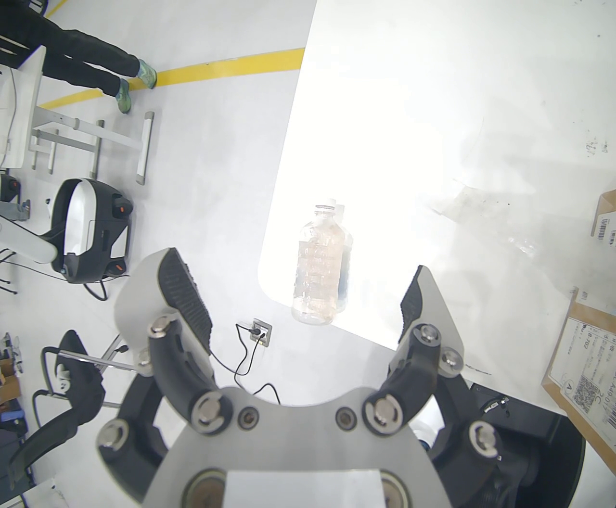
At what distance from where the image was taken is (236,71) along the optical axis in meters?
1.18

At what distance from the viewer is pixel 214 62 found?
1.24 metres

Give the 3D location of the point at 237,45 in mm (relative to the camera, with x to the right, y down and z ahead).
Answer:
(-343, -1137, 1177)

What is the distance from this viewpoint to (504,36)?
0.829ft

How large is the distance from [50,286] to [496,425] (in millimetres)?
3511

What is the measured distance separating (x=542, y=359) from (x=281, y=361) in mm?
1032

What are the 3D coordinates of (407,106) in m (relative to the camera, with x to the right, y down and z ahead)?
(0.149, -0.208, 0.309)

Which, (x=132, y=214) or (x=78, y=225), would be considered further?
(x=132, y=214)

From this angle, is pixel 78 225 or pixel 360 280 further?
pixel 78 225

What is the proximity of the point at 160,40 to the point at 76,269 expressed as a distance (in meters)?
1.60

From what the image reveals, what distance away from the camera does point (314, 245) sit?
1.143 feet

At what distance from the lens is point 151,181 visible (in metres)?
1.48

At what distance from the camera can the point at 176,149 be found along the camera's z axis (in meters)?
1.38

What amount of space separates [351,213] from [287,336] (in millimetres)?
892

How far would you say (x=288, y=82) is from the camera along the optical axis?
3.505 feet

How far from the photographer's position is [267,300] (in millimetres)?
1148

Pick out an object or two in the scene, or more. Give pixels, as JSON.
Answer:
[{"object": "crumpled clear plastic sheet", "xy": [481, 210]}, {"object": "clear plastic bottle", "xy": [321, 269]}]

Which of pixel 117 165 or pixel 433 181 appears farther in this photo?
pixel 117 165
